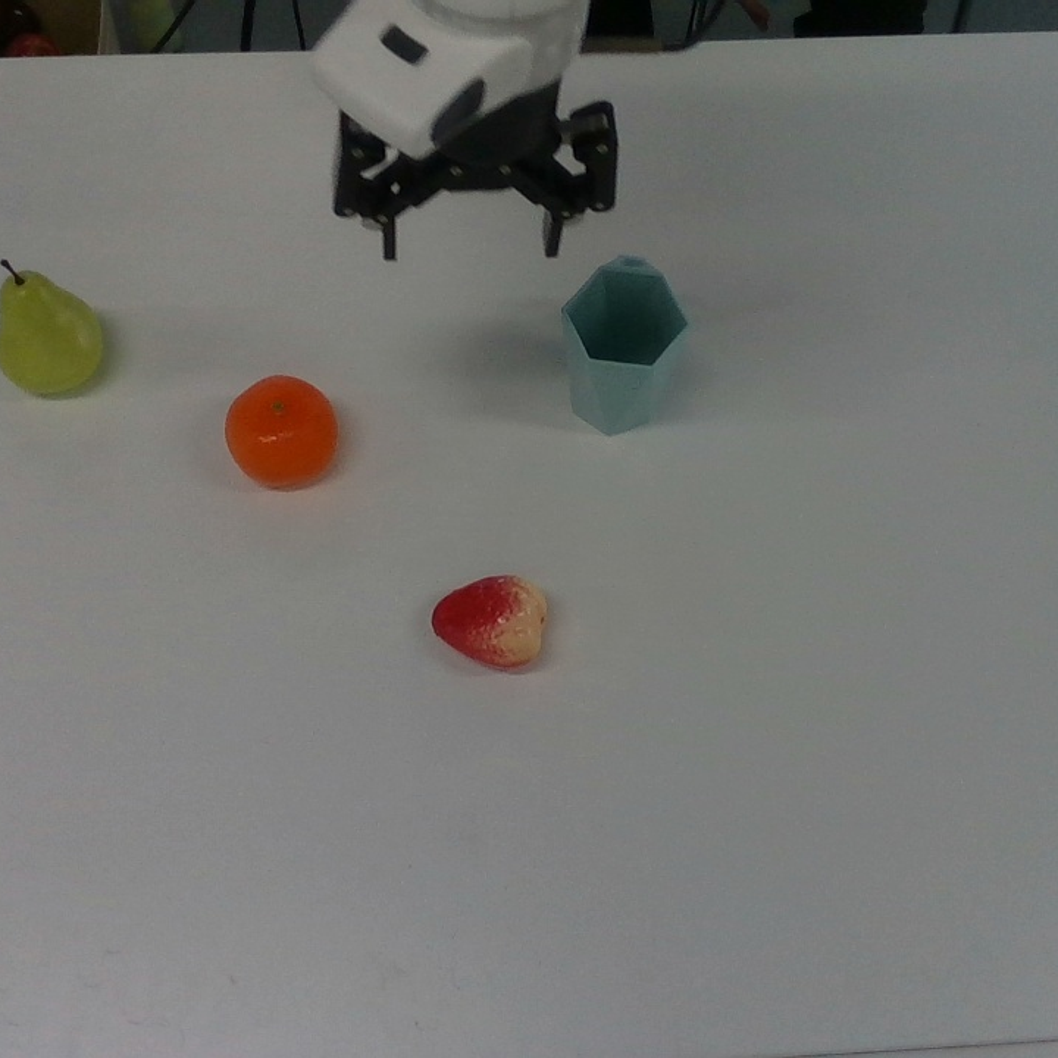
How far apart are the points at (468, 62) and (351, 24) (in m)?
0.054
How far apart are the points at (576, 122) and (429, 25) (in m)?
0.139
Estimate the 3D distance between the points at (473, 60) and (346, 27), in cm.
5.8
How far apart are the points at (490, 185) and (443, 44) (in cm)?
14.7
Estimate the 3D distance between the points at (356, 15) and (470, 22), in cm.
5.0
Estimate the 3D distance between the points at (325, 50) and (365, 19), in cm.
2.1
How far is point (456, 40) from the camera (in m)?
0.549
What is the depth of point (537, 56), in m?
0.571
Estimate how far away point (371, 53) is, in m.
0.552
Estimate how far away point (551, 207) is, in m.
0.714
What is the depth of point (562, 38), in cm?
57.2
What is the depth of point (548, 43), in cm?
56.8
